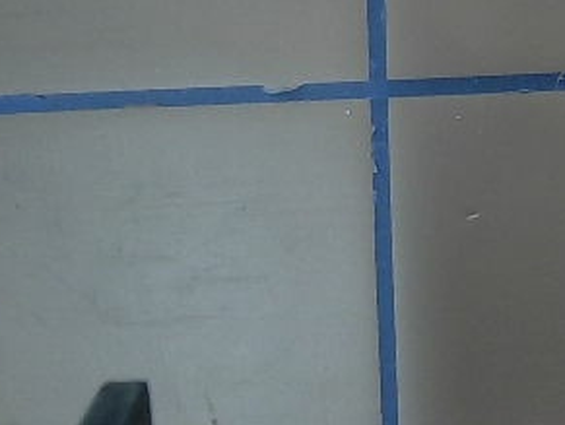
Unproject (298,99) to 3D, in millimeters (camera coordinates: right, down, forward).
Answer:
(9, -62, 498)

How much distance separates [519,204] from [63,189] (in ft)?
0.838

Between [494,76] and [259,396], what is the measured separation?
0.741 feet

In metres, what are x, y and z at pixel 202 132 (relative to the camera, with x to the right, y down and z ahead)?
(-0.044, -0.044, 0.508)

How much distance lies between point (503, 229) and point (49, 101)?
262mm

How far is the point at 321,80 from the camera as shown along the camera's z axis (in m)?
0.495

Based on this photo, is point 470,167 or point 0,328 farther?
point 0,328

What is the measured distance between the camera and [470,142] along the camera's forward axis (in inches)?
19.36

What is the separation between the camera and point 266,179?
50.8 cm

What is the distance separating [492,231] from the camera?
19.65 inches

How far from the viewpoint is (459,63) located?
1.591 ft

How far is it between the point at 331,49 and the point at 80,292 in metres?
0.199

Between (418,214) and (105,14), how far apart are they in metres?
0.204

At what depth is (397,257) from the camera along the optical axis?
508mm

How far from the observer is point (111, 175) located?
20.37 inches

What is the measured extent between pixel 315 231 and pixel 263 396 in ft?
0.334

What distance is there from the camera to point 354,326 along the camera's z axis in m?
0.517

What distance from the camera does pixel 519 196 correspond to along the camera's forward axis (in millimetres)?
494

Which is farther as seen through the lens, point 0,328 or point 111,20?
point 0,328

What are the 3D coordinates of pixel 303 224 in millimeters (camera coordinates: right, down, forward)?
(12, 6, 510)
